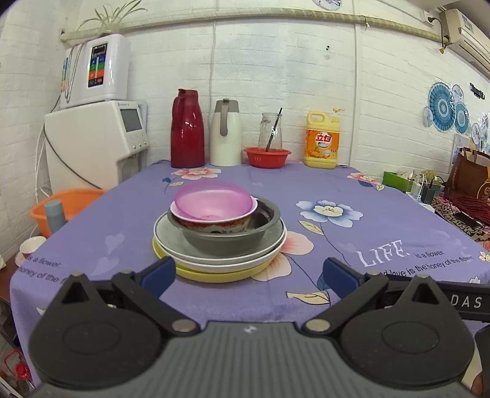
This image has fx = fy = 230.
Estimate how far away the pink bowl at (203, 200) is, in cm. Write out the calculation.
Actual span ~ 10.7 cm
Edges: (174, 200), (256, 202)
Span in pixels = sqrt((256 - 174)**2 + (202 - 200)**2) = 82 px
Distance = focal length * actual span / span in pixels = 230 * 10.7 / 82 = 30.0 cm
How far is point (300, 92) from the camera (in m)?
0.915
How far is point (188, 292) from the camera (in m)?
0.229
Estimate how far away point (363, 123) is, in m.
0.976
